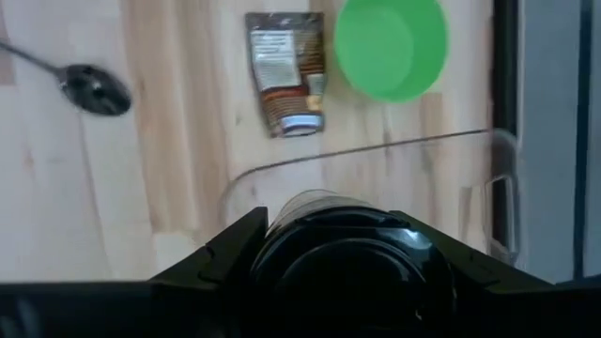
Q: Quick check: how far is the surface at (433, 186) from the surface at (113, 184)? No need to be exact. Don't use digits.
A: three hundred forty-seven millimetres
Q: Next, the distance between the surface at (128, 53) and the surface at (205, 43). No need to be exact. Don't use digits.
A: sixty-nine millimetres
Q: What's the z-distance of the surface at (352, 282) from the camera? No need to be exact. Don't use digits.
A: sixty-seven millimetres
Q: Depth of the surface at (311, 139) from the viewer? No need to be exact. Don't use digits.
A: three hundred twenty-five millimetres
Q: depth from camera for the surface at (433, 186)
No need to be exact. Don't use digits.
A: three hundred sixty-eight millimetres
Q: What distance is the surface at (205, 43) from the camera at? No need to be exact. Don't use digits.
A: two hundred ninety millimetres
Q: How far is the surface at (311, 139) from the surface at (58, 247)? No need to be exact. Don't use digits.
A: two hundred sixty millimetres
